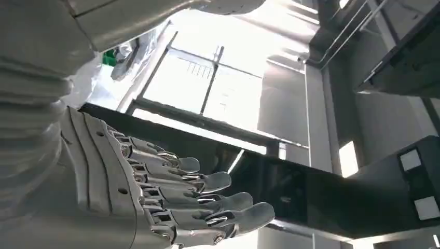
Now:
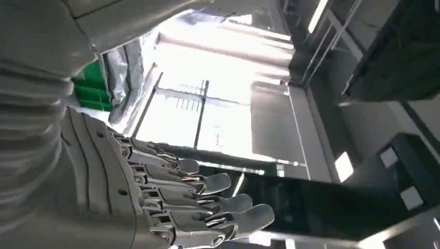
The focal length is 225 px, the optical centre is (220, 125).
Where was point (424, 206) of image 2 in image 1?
[438, 220]
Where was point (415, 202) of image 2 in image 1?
[431, 214]
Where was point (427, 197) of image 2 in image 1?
out of view
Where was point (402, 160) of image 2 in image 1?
[426, 166]
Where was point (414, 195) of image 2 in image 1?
[431, 206]
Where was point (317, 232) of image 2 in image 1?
[315, 224]
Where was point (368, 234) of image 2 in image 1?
[368, 234]
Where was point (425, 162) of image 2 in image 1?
out of view
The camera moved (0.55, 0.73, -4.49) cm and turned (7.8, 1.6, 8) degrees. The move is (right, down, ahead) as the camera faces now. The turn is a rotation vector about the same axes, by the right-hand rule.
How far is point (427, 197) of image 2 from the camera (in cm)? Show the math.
Same point in image 1: out of view, so can't triangulate
Depth by eye ≈ 40.0 cm
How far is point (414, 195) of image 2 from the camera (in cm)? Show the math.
Same point in image 1: (431, 206)
Lens distortion: small
With the camera's turn undone = (431, 206) rotated by (-7.8, -1.6, -8) degrees = (441, 208)
Disparity in x = 441 - 414 = 27 px
Pixels from centre = 441 - 220 = 221 px
Depth = (focal length × move right - pixels from centre × move ahead) / disparity = (225 × 0.55 - 221 × (-4.49)) / 27 = (123.75 - (-992.29)) / 27 = 1116.04 / 27 = 41.3 cm
